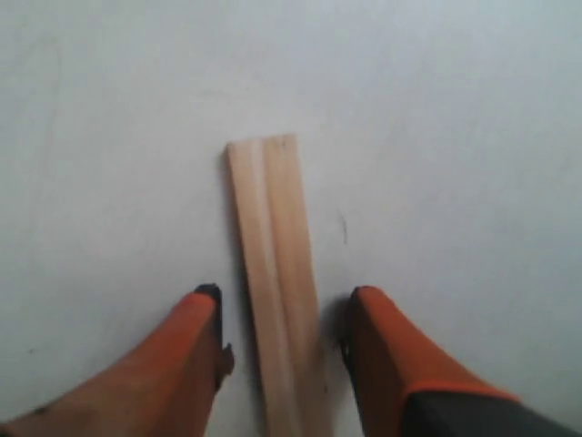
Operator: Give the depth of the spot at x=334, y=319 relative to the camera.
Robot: 12.4 centimeters
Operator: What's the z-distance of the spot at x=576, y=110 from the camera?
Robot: 12.4 centimeters
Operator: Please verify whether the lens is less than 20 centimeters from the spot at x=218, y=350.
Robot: Yes
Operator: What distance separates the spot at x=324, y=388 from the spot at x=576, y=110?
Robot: 10.2 centimeters
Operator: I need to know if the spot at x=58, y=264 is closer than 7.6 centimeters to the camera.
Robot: No
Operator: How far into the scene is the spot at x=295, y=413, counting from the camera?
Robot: 12.0 centimeters
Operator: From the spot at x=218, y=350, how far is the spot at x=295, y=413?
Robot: 2.8 centimeters
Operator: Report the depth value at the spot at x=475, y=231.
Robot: 12.4 centimeters
